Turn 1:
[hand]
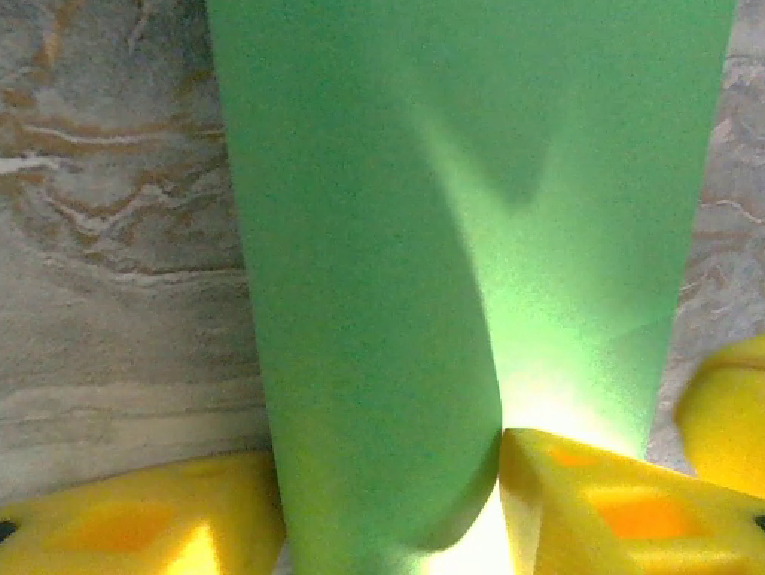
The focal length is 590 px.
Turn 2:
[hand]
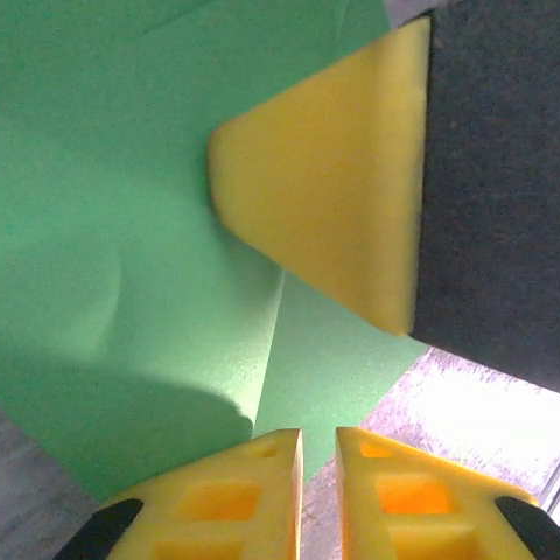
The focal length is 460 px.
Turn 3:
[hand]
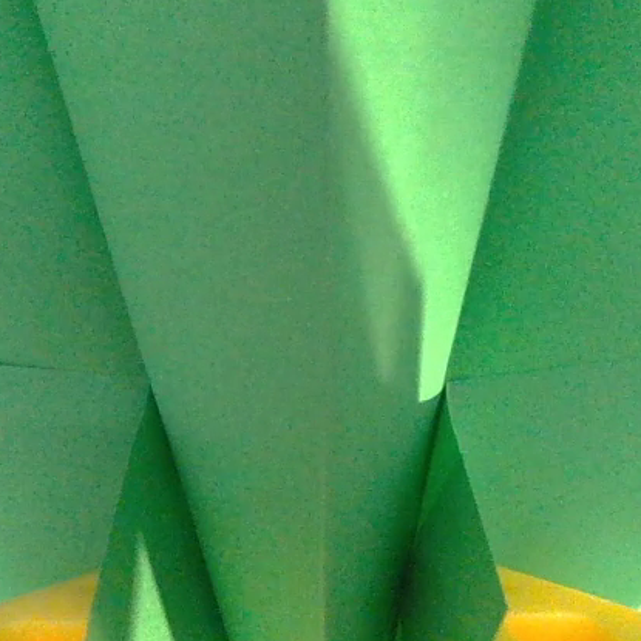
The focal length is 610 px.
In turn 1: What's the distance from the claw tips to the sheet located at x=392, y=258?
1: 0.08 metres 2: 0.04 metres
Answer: 2: 0.04 metres
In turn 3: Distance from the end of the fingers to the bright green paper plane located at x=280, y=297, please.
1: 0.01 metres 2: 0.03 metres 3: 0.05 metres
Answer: 3: 0.05 metres
